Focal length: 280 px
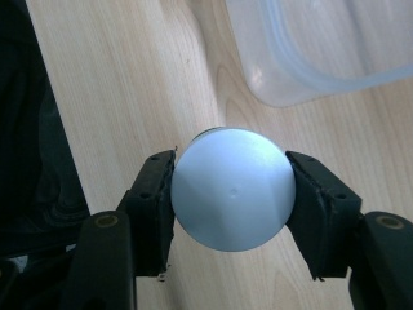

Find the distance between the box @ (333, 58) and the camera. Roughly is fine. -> 229 millimetres
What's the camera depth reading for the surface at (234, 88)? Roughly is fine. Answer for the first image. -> 227 millimetres
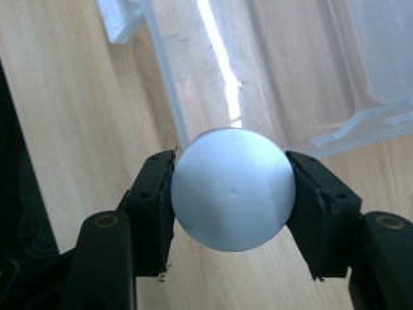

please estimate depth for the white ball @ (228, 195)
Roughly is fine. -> 86 millimetres
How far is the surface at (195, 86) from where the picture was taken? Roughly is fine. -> 279 millimetres
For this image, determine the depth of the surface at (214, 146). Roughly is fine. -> 86 millimetres
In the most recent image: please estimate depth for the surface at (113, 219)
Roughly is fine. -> 70 millimetres
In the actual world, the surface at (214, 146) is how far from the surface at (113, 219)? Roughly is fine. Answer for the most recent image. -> 36 millimetres
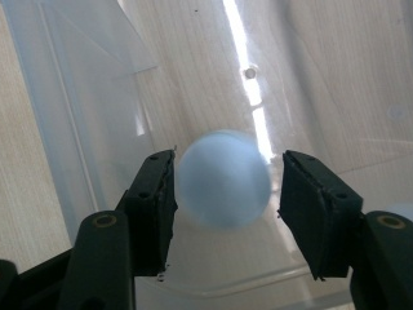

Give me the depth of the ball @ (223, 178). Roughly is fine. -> 165 millimetres
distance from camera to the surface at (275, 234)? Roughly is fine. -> 176 millimetres
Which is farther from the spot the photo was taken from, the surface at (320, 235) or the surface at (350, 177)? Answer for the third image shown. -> The surface at (350, 177)
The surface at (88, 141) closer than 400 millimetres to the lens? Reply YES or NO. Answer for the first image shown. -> YES
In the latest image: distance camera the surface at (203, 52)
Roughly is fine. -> 167 millimetres
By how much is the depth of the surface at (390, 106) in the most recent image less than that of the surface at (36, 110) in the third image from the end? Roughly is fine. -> 119 millimetres
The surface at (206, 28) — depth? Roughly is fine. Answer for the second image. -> 280 millimetres
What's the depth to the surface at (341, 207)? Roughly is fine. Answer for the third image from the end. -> 70 millimetres
